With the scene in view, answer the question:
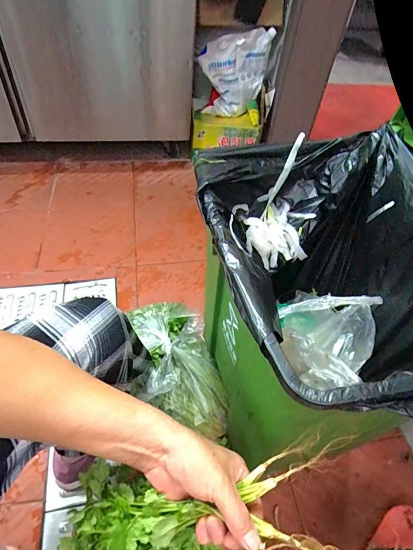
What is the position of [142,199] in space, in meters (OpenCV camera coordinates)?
(-0.255, -0.298, 1.352)

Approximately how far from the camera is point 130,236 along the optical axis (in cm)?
122.4

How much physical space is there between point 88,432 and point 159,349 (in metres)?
0.395

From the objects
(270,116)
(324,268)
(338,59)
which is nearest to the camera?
(324,268)

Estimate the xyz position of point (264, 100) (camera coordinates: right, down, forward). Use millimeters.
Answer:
(226, -674, 1318)

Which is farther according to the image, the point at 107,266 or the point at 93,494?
the point at 107,266

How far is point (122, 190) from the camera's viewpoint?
1.402 metres

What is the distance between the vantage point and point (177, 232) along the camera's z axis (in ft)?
4.095

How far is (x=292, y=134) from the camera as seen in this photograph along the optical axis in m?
1.383

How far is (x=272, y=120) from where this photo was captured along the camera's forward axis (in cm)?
134.7

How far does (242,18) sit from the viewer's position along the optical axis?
121.9 cm

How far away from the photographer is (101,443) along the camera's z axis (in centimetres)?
31.0

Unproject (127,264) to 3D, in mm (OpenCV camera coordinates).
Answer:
(-255, -33, 1102)

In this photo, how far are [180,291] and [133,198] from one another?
20.18 inches

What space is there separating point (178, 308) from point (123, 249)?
0.462 m

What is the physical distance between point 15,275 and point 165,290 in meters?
0.474

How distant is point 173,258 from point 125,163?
64.5 cm

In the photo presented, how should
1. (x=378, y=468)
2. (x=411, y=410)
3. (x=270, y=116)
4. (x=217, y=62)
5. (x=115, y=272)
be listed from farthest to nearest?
(x=270, y=116)
(x=217, y=62)
(x=115, y=272)
(x=378, y=468)
(x=411, y=410)

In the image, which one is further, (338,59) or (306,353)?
(338,59)

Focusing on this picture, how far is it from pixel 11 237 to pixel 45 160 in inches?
17.43

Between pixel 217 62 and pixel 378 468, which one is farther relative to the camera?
pixel 217 62

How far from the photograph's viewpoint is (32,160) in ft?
4.834

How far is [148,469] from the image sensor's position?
0.318 meters
